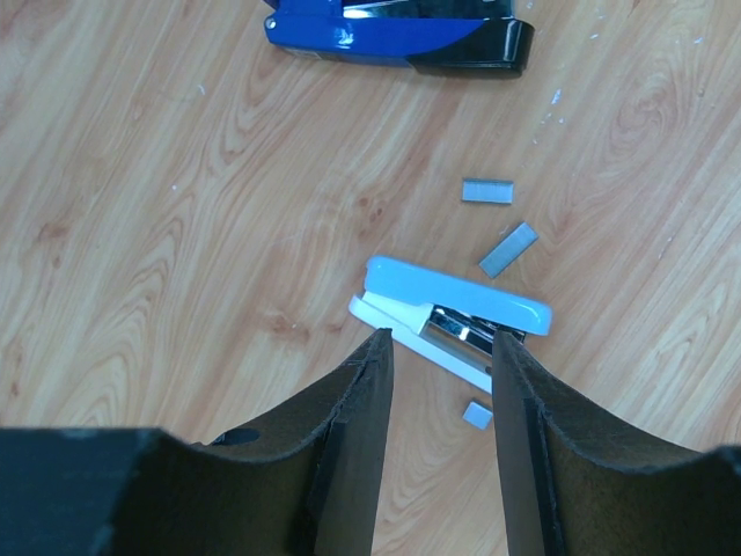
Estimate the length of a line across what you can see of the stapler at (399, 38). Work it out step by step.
Real size ≈ 14.6 cm
Edges: (268, 38), (532, 38)
Size in pixels = 532 − 268 = 264 px
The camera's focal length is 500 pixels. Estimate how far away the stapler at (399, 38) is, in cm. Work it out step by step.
Depth = focal length × real size / size in pixels = 500 × 14.6 / 264 = 27.7 cm
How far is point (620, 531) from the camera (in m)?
0.052
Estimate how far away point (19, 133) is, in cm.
33.7
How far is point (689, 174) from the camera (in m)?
0.269
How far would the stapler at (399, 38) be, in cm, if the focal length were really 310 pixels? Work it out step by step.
Depth = focal length × real size / size in pixels = 310 × 14.6 / 264 = 17.1 cm
